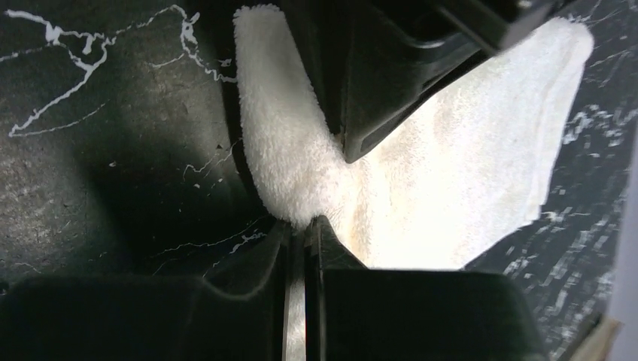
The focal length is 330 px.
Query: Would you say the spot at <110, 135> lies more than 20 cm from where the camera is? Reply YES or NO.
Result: NO
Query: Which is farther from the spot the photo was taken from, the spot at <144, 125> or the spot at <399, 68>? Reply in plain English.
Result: Between the spot at <144, 125> and the spot at <399, 68>, the more distant from the lens is the spot at <144, 125>.
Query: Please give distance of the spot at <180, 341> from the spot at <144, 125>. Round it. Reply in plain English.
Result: From the spot at <180, 341> to the spot at <144, 125> it is 10 cm.
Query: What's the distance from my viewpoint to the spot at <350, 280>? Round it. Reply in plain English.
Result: The spot at <350, 280> sits 4 cm from the camera.
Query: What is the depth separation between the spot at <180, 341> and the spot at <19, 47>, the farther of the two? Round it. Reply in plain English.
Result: In this image, the spot at <19, 47> is behind the spot at <180, 341> by roughly 6 cm.
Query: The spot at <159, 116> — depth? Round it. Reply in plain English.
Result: The distance from the camera to the spot at <159, 116> is 12 cm.
